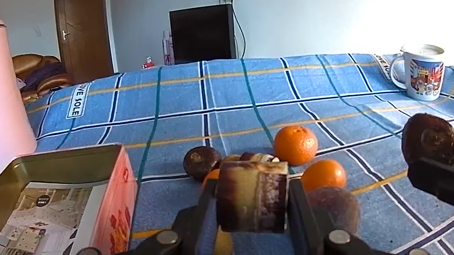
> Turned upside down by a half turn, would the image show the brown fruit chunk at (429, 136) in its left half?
yes
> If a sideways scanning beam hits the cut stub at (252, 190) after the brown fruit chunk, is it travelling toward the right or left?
left
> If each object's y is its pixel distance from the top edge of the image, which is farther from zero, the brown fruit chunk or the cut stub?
the cut stub
